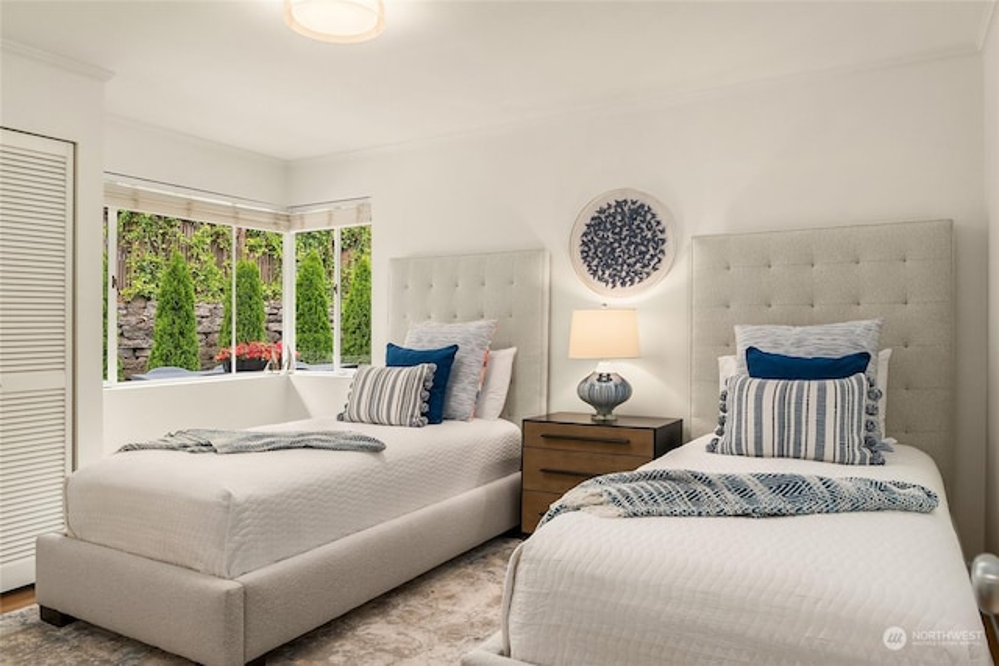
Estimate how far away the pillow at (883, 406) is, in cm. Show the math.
Endpoints: (888, 348), (882, 435)
Real span ~ 37.9 cm
Apparent span = sqrt((888 - 882)**2 + (435 - 348)**2) = 87 px
Focal length ~ 710 px
Distance from the camera = focal length * real span / apparent span = 710 * 37.9 / 87 = 309.3 cm
